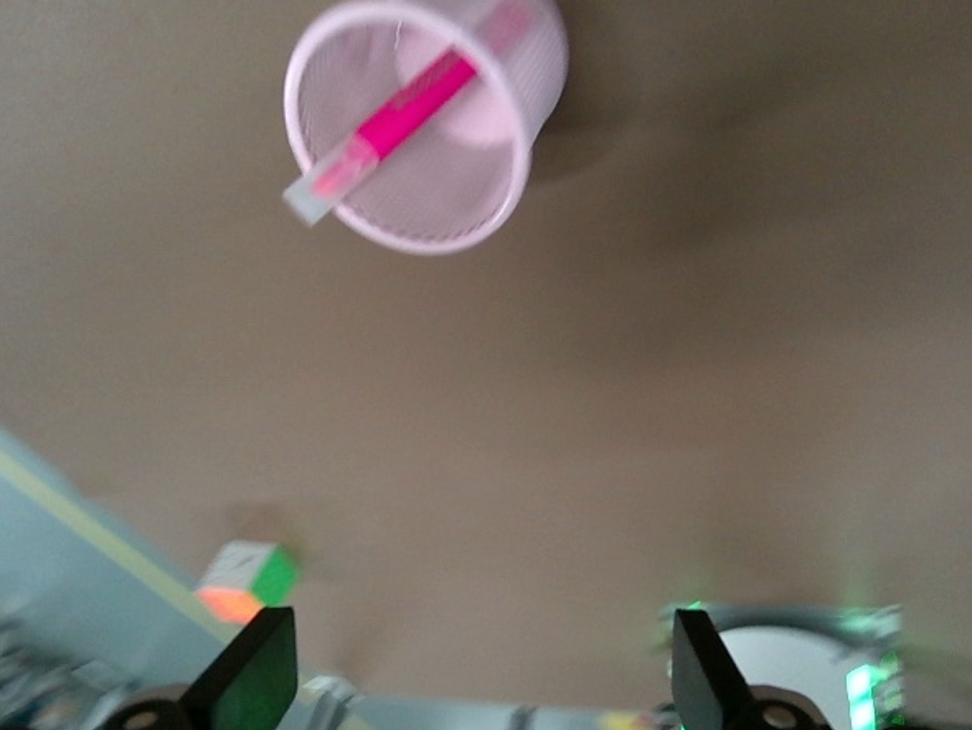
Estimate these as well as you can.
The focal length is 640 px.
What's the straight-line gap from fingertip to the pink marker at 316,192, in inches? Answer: The separation between the fingertips and the pink marker at 316,192 measures 6.5 inches.
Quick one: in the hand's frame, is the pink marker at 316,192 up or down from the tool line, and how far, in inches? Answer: The gripper's vertical error to the pink marker at 316,192, expressed in its own frame, is 4.9 inches up.
